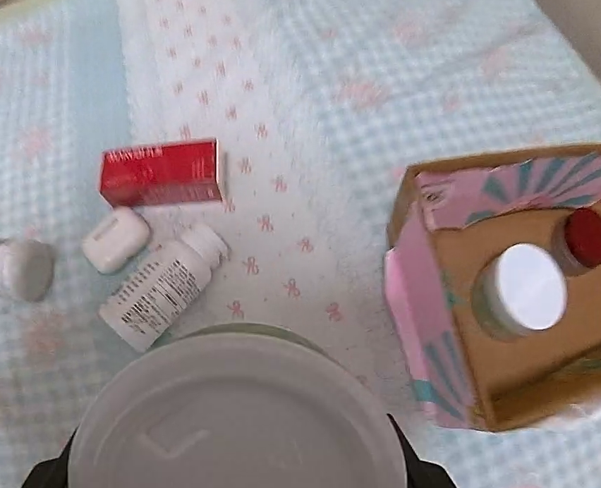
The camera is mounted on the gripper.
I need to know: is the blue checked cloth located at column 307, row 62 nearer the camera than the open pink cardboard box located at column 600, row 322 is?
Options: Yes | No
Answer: No
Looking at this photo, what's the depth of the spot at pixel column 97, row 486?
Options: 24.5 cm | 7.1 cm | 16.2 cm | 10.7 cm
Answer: 7.1 cm
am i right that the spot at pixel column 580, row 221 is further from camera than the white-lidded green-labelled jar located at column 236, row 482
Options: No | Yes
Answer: Yes
